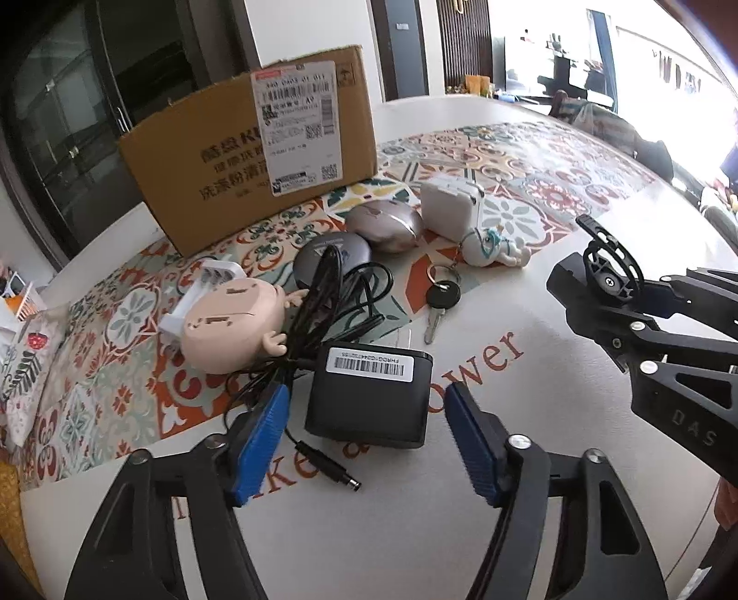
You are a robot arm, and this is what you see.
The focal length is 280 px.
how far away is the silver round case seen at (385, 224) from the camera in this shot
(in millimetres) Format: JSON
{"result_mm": 188}
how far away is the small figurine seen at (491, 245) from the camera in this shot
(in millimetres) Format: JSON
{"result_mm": 171}
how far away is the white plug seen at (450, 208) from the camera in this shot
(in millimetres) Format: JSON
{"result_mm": 185}
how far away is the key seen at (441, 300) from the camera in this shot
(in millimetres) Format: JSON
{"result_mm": 171}
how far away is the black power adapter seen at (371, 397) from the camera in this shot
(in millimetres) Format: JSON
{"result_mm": 115}
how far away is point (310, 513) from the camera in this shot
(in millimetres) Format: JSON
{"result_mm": 111}
